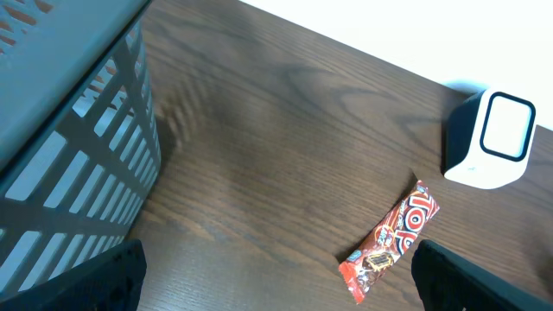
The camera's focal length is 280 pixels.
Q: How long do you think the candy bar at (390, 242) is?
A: That's around 16.3 cm.
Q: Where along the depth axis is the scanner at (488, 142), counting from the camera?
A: Roughly 36.4 cm.
